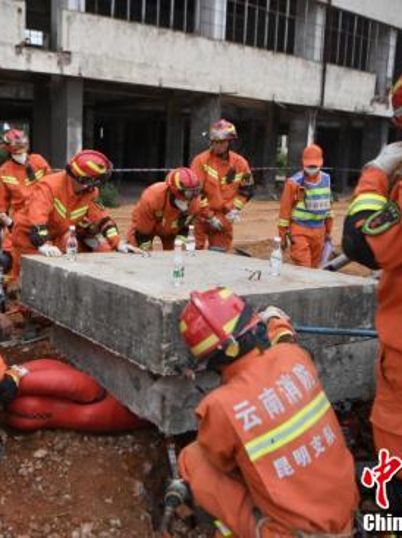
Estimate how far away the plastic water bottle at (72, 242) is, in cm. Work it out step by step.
Opposite edges: (73, 225), (71, 260)
Real span: about 30.8 cm
Span in pixels = sqrt((73 - 71)^2 + (260 - 225)^2) = 35 px
Focal length: about 580 px
Depth = focal length * real span / span in pixels = 580 * 30.8 / 35 = 510.4 cm
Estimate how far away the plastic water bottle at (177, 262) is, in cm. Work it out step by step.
Opposite edges: (180, 238), (177, 285)
Real span: about 31.5 cm
Span in pixels = sqrt((180 - 177)^2 + (285 - 238)^2) = 47 px
Depth = focal length * real span / span in pixels = 580 * 31.5 / 47 = 388.7 cm
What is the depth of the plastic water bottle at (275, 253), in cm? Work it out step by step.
Opposite edges: (276, 235), (275, 276)
Real span: about 30.8 cm
Span in pixels = sqrt((276 - 275)^2 + (276 - 235)^2) = 41 px
Depth = focal length * real span / span in pixels = 580 * 30.8 / 41 = 435.7 cm
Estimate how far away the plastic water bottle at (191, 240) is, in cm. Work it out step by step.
Opposite edges: (190, 225), (190, 256)
Real span: about 31.4 cm
Span in pixels = 256 - 225 = 31 px
Depth = focal length * real span / span in pixels = 580 * 31.4 / 31 = 587.5 cm
